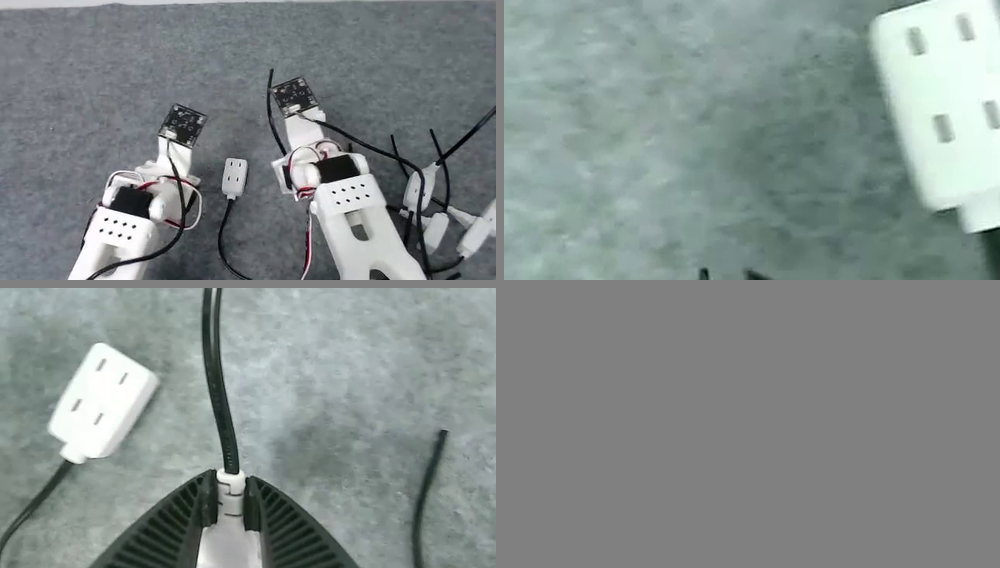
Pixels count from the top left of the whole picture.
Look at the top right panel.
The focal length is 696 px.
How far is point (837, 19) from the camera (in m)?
0.16
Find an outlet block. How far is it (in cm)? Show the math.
Pixel: (959, 98)
Edge pixels: (929, 1), (984, 193)
Size in the image = √((984 − 929)² + (193 − 1)²) = 200 px
True size ≈ 4.3 cm
Distance = focal length × true size / size in the image = 696 × 4.3 / 200 = 15.0 cm
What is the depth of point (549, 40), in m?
0.16
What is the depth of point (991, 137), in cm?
15.1
